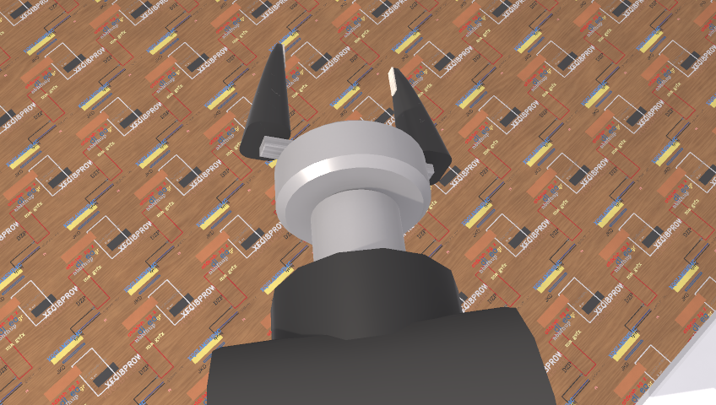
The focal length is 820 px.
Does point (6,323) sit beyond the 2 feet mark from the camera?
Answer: yes
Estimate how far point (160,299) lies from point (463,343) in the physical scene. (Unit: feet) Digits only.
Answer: 3.8
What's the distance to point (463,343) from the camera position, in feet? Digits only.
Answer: 0.9
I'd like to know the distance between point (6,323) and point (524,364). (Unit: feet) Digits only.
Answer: 4.1
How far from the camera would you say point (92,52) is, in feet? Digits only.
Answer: 5.0
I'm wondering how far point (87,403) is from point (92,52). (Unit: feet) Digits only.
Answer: 2.1
